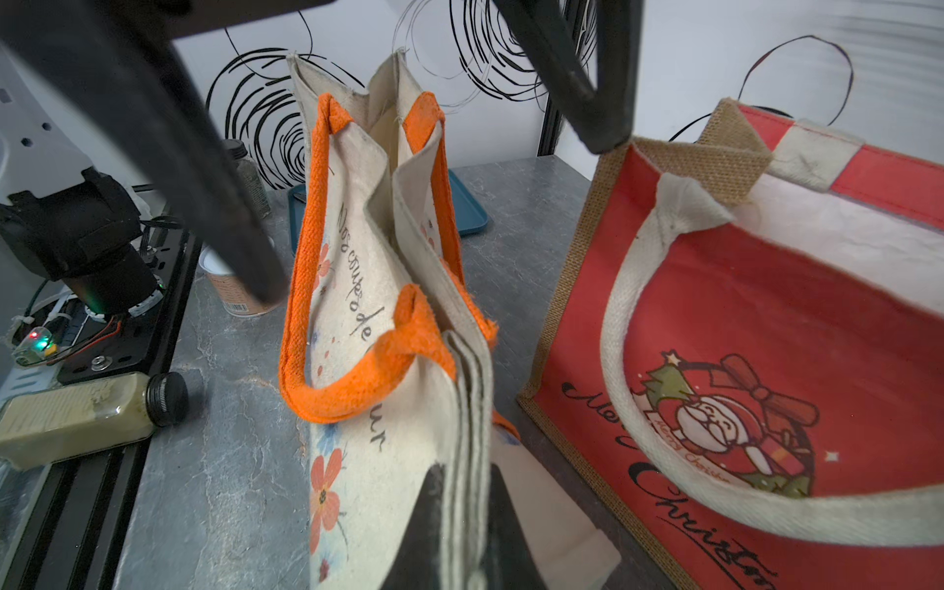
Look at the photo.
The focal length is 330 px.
For horizontal centring in the image, the red jute bag seen at x=732, y=390 has to move to the left.
Moving the orange strap seen at x=336, y=402 over to the red jute bag seen at x=732, y=390 requires a horizontal shift in the frame to the right.
toward the orange strap seen at x=336, y=402, the camera-relative depth direction for the red jute bag seen at x=732, y=390: closer
